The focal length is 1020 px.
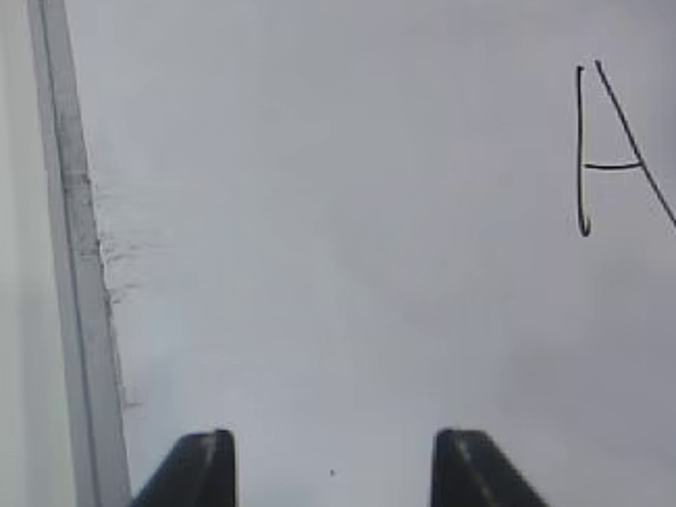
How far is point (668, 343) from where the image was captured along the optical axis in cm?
38.8

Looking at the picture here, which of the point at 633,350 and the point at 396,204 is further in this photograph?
the point at 396,204

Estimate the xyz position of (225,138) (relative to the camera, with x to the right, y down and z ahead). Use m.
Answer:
(-0.050, -0.051, 0.449)

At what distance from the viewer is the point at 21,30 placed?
49.5cm

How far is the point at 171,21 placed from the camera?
1.640ft

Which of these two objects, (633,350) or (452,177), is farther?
(452,177)

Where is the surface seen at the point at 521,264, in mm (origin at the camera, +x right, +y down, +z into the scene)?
(73, 5, 409)

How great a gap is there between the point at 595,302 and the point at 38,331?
0.698 ft

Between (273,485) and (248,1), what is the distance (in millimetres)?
267

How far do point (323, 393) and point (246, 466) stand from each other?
0.04 meters

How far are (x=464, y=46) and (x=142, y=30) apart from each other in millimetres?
157

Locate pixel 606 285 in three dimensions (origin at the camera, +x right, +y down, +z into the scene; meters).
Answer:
(0.105, 0.013, 0.404)

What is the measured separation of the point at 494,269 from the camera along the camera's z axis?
0.41m

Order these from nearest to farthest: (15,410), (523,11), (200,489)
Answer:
(200,489) < (15,410) < (523,11)

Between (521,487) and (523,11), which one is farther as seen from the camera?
(523,11)

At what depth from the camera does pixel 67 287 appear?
393 mm

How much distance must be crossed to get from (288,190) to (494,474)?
33.2cm

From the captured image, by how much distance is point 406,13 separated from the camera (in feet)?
1.68

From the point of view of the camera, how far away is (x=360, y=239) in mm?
414

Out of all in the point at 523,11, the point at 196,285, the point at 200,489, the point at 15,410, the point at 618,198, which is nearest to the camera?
the point at 200,489

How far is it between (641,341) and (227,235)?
16.5 cm

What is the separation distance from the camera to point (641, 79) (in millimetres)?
485

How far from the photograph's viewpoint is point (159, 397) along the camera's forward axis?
0.36 m
